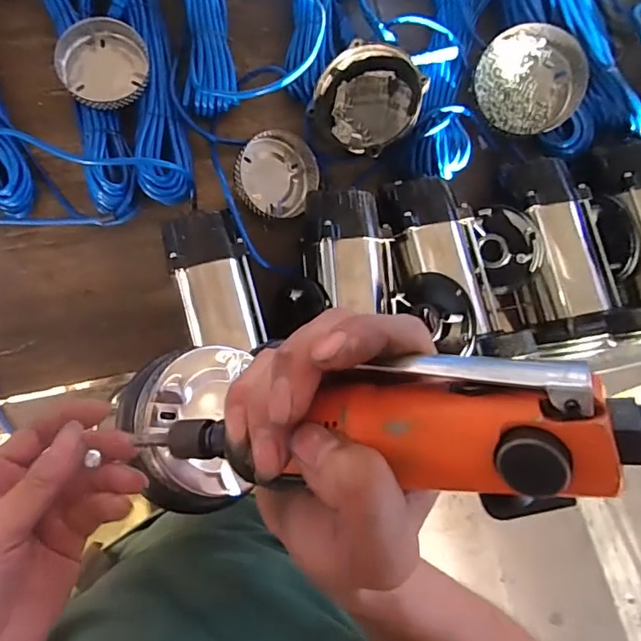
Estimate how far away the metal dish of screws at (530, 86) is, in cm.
64.0
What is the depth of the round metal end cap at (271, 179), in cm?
62.9
